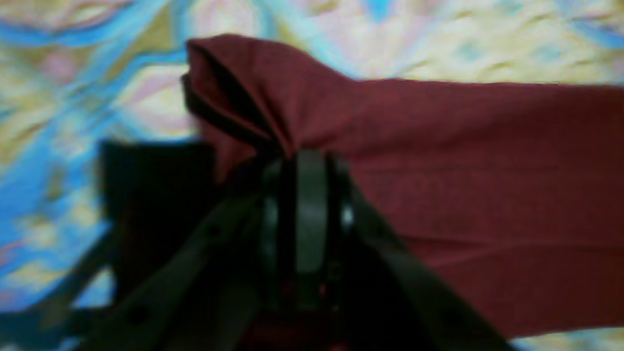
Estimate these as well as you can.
Question: Work out how far the surface at (595, 256) is from the surface at (339, 115). Answer in inches. Answer in a sentence.
Answer: I'd say 5.6 inches.

Question: depth from camera for the t-shirt at (508, 208)
Answer in inches. Tell me briefly.
Answer: Around 6.5 inches.

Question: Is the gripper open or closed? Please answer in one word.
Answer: Closed

Question: Next, the distance between the surface at (43, 88) and the t-shirt at (508, 208). Answer in inches. Tell me briefly.
Answer: Close to 7.6 inches.

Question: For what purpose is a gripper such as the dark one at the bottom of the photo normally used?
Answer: It is normally used to grasp and move objects.

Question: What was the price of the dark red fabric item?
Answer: The photo cannot show its price.

